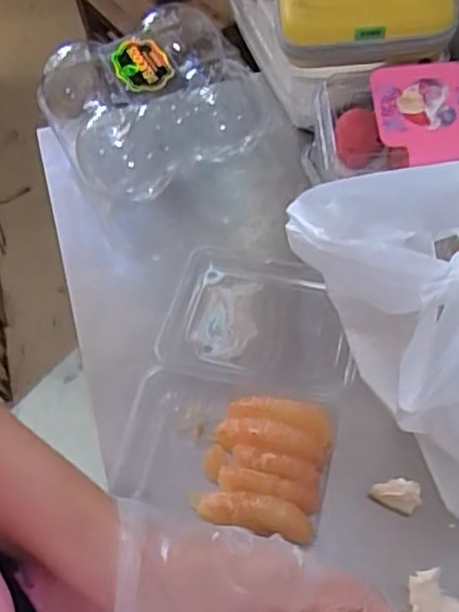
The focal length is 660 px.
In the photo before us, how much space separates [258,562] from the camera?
0.942 ft

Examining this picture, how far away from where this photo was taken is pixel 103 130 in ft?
2.275

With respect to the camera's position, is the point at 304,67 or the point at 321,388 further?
the point at 304,67

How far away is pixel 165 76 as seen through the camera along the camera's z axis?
2.020ft

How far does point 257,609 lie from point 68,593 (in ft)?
0.357

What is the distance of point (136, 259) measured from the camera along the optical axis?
2.245 feet

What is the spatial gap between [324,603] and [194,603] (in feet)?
0.207

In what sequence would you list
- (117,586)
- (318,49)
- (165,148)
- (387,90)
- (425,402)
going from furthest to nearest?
1. (165,148)
2. (318,49)
3. (387,90)
4. (425,402)
5. (117,586)

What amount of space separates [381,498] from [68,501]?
0.287 meters

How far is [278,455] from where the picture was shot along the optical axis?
1.627 feet

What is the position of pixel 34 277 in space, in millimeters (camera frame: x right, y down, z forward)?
(-475, -68, 1637)

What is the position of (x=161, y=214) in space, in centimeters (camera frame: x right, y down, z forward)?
(-7.0, -9.4, 69.5)

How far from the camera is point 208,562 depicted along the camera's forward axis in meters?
0.281

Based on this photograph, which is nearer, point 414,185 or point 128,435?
point 414,185

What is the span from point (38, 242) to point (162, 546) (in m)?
1.463

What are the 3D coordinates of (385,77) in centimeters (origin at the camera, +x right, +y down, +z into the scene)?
(12.4, -18.1, 53.6)

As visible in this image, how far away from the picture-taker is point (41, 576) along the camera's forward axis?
0.330 metres

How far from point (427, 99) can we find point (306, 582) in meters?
0.376

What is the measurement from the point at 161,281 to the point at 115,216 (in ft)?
0.346

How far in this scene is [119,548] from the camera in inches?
11.06

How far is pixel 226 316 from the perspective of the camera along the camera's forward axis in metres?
0.605

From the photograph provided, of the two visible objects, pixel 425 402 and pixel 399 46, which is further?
pixel 399 46

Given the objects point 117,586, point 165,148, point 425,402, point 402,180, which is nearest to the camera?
point 117,586
